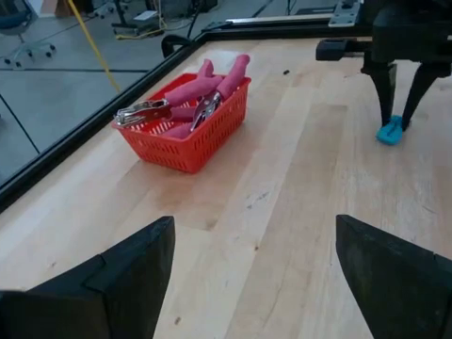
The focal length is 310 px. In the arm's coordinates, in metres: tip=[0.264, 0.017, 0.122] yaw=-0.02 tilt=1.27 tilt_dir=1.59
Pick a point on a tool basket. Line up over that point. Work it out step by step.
Tool basket: at (182, 154)
Going straight down, the gripper lands: below the picture
Offset right in the picture: about -0.068 m
Offset up in the picture: about 0.195 m
Picture right, in the arm's axes = (cos(yaw), sin(yaw)) = (cos(-0.02), sin(-0.02)) = (1.000, -0.020)
Picture up, in the arm's axes = (-sin(yaw), cos(yaw)) = (0.020, 1.000)
Move = offset right * picture right + offset up * picture up = -0.068 * (1.000, -0.020) + 0.195 * (0.020, 1.000) = (-0.064, 0.196) m
Target = tip + move = (0.264, 0.017) + (-0.064, 0.196) = (0.200, 0.213) m
Distance to move = sqrt((-0.064)^2 + 0.196^2) = 0.206 m
Lined up already (within 0.02 m)? 0.206 >= 0.02, so no
